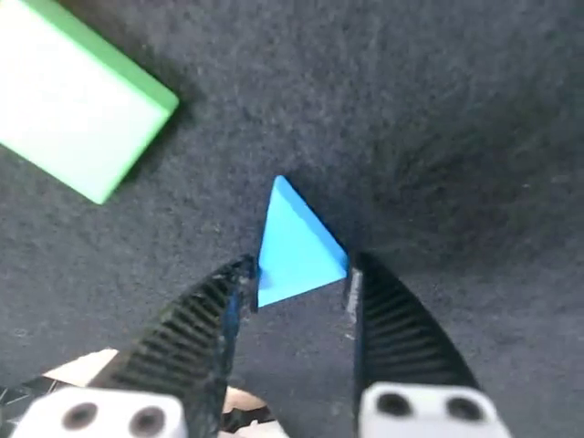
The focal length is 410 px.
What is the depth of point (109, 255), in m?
0.144
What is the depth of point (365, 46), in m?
0.093
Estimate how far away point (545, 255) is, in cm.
12.8
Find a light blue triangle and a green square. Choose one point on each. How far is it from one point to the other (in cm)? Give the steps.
Light blue triangle: at (297, 247), depth ~ 12.5 cm
Green square: at (77, 109), depth ~ 9.6 cm
Difference across the image ~ 6.2 cm
Depth difference = 12.5 - 9.6 = 2.9 cm
Distance = sqrt(difference across the image**2 + depth difference**2) = sqrt(6.2**2 + 2.9**2) = 6.8 cm
